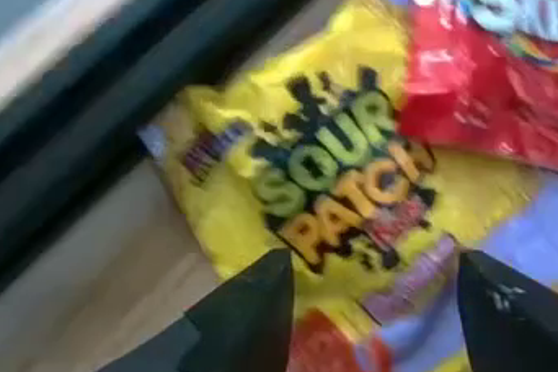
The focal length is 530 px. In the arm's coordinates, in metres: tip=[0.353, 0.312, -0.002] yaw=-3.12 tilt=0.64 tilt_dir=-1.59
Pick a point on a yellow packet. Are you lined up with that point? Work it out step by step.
Yellow packet: at (377, 271)
Where the gripper would land if lowered vertically: (381, 277)
Error right in the picture ≈ -0.001 m
Error up in the picture ≈ 0.001 m
Picture right, in the arm's axes = (cos(yaw), sin(yaw)) = (cos(-3.12), sin(-3.12)) = (-1.000, -0.022)
Picture up, in the arm's axes = (-sin(yaw), cos(yaw)) = (0.022, -1.000)
Move = error right × picture right + error up × picture up = -0.001 × (-1.000, -0.022) + 0.001 × (0.022, -1.000) = (0.001, -0.001) m
Goal = tip + move = (0.353, 0.312) + (0.001, -0.001) = (0.354, 0.311) m
Distance to move = √(0.001² + (-0.001)²) = 0.001 m
Lined up (within 0.02 m)? 0.001 < 0.02, so yes
